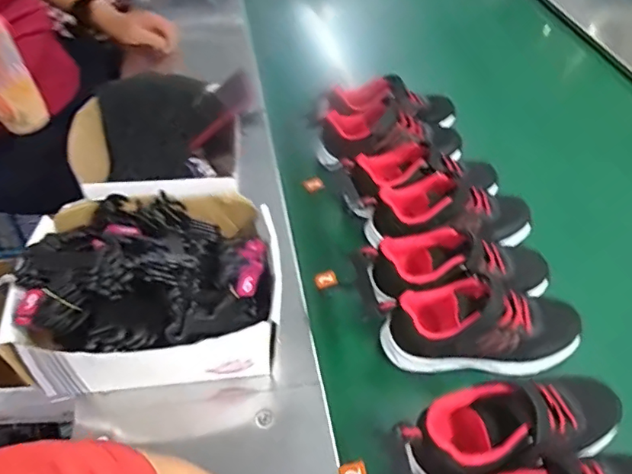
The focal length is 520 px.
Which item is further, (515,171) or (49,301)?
(515,171)

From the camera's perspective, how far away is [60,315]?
46.1 cm

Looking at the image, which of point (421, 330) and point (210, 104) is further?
point (210, 104)

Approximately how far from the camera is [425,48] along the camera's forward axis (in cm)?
190.3

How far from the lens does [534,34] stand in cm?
179.9

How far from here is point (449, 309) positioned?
0.580 metres

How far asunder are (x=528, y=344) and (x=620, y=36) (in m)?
1.570

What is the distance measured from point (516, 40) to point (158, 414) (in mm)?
1792

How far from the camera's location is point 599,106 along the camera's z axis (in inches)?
70.97

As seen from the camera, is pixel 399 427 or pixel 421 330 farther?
pixel 421 330

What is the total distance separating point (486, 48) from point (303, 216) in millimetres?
1391

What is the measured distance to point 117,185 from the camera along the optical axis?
60.0 centimetres

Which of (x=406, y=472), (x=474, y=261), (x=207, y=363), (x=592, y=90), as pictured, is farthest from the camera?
(x=592, y=90)

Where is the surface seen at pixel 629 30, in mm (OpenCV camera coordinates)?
(1017, -670, 1665)

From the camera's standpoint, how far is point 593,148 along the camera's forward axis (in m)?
1.842

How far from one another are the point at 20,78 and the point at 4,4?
0.233 m

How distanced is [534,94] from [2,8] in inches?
65.08

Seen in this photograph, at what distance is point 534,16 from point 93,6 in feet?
4.656

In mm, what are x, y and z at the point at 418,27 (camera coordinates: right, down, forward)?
(367, -740, 1860)

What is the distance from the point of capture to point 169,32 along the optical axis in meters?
1.031

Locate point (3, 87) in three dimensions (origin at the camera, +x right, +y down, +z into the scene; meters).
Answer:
(-0.403, -0.193, 0.710)

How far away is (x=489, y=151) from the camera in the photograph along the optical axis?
79.12 inches

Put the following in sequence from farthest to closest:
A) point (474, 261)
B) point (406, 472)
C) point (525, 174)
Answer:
point (525, 174) → point (474, 261) → point (406, 472)
